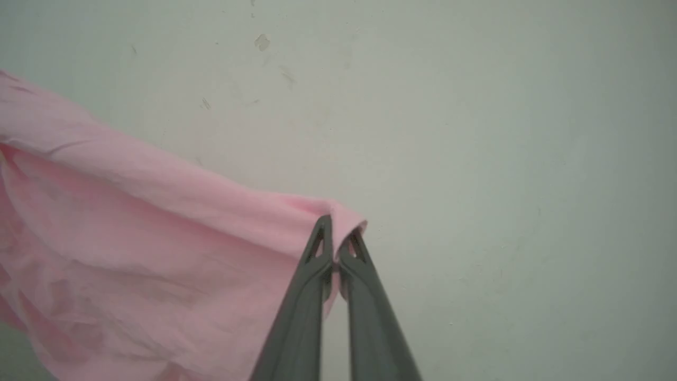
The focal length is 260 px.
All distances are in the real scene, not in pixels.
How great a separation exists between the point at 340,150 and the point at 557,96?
236 millimetres

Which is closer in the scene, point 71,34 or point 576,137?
point 576,137

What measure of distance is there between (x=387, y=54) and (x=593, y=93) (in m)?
0.22

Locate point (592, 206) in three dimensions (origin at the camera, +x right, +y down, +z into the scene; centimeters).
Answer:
(27.2, 1.9, 26.7)

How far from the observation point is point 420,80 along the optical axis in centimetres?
26.8

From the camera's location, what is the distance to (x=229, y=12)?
11.20 inches

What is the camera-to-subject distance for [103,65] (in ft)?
1.05

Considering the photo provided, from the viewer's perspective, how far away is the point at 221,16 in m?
0.28

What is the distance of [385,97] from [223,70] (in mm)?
182

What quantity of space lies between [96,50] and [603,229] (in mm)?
635

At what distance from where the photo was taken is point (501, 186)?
0.858 feet

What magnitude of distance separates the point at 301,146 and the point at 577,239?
1.015ft

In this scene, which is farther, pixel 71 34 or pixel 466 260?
pixel 71 34

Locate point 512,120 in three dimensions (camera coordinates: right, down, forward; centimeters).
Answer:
(18.3, -7.1, 26.8)

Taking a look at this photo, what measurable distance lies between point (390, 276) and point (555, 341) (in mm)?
203

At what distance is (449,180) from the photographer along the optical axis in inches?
10.37

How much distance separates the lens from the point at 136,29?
0.30 meters

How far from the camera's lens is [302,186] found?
285 millimetres

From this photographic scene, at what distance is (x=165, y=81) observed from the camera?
1.005 feet

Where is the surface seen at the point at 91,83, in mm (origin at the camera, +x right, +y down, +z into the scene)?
(-322, -139, 330)
